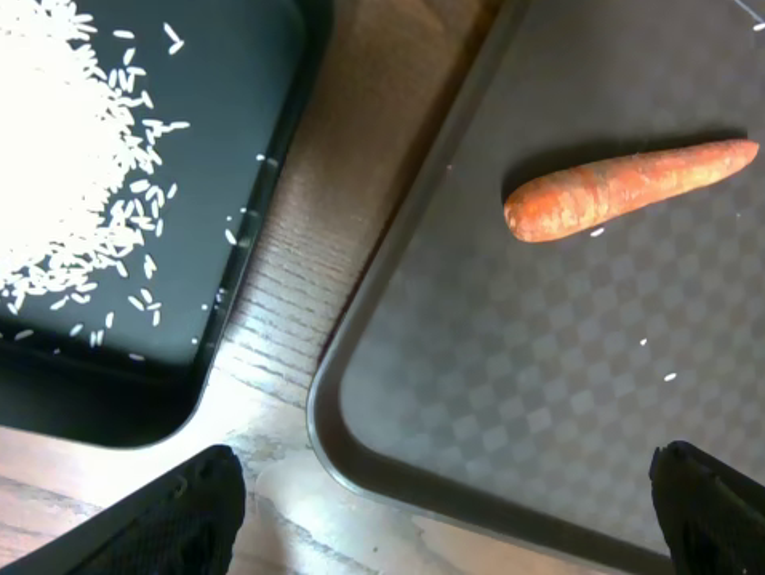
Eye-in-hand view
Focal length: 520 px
**Which way should the end effector shift to line up with the brown serving tray at (568, 401), left or right?
Options: right | left**
right

**How far ahead, along the approach direction, is the brown serving tray at (568, 401) from the gripper fingers?
Options: 60.0 cm | 29.5 cm | 14.5 cm**
14.5 cm

